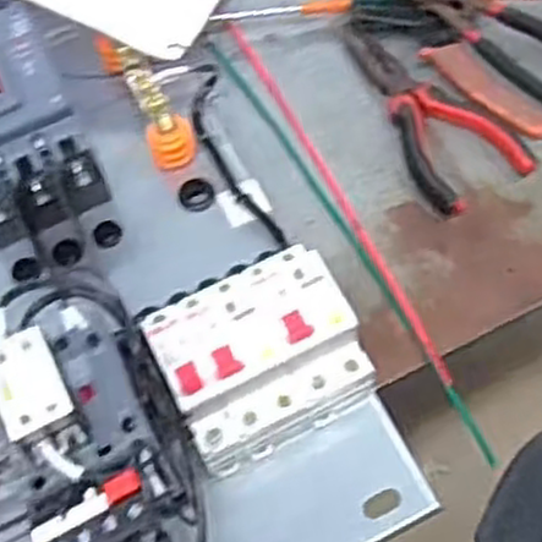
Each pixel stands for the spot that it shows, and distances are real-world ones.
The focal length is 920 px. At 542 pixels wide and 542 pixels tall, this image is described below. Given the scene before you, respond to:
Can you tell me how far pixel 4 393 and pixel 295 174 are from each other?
256 mm

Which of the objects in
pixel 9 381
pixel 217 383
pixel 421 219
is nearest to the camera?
pixel 9 381

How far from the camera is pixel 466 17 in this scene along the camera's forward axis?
563mm

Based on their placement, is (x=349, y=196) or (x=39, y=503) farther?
(x=349, y=196)

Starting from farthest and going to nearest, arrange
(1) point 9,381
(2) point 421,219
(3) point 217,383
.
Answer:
(2) point 421,219 > (3) point 217,383 > (1) point 9,381

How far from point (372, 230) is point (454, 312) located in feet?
0.229

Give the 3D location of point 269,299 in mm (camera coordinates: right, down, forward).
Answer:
(0, 13, 435)

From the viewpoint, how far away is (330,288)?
0.433 m

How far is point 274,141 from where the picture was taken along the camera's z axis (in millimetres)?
569

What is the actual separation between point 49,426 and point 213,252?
0.194m

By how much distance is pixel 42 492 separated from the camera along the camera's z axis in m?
0.381

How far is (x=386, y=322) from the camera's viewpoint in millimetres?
510

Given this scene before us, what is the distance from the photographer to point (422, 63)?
0.573 m

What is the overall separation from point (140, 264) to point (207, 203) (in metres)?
0.053

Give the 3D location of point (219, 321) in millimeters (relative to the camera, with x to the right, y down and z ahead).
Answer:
(-24, 23, 430)

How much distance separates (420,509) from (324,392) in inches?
3.11

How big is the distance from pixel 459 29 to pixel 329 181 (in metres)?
0.128

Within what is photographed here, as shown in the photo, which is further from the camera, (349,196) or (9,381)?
(349,196)

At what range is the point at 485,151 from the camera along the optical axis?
55.4cm

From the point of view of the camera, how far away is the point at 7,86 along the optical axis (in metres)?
0.501

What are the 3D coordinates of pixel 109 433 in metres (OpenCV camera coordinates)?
(-0.066, 0.066, 0.384)

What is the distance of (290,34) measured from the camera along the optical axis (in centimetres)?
60.9

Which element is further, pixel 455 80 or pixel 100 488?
pixel 455 80
